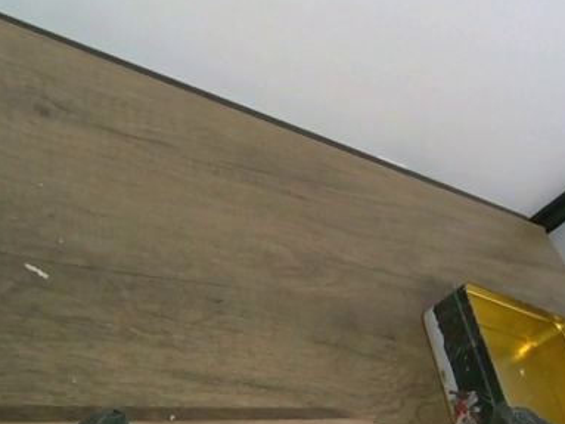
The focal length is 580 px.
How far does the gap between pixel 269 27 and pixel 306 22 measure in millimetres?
37

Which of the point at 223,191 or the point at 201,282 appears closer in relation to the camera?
the point at 201,282

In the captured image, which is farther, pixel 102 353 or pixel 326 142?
pixel 326 142

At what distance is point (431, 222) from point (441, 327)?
0.188 meters

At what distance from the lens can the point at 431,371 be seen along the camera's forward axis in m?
0.499

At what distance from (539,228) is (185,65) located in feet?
1.946

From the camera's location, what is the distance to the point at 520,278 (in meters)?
0.719

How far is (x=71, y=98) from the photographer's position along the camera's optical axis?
1.523 feet

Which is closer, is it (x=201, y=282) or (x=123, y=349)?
(x=123, y=349)

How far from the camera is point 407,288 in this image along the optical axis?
561mm

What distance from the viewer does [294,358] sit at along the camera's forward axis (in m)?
0.419

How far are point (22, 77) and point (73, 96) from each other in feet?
0.123

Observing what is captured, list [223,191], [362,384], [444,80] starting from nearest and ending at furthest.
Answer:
[362,384]
[223,191]
[444,80]

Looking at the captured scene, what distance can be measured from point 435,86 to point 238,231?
33.1 centimetres

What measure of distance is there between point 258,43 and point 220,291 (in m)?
0.276

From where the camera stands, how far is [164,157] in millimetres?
482

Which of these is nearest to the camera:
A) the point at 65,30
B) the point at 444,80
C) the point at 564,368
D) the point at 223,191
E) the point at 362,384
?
the point at 362,384

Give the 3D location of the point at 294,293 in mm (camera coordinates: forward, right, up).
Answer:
(464, 10, -65)

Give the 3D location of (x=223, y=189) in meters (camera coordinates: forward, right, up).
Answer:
(0.498, -0.050, 0.018)

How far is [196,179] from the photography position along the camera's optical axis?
487 millimetres

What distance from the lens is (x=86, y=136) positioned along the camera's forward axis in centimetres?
44.6

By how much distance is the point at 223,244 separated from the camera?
45.4cm

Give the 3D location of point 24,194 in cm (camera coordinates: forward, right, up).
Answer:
(38.0, -16.7, 1.1)
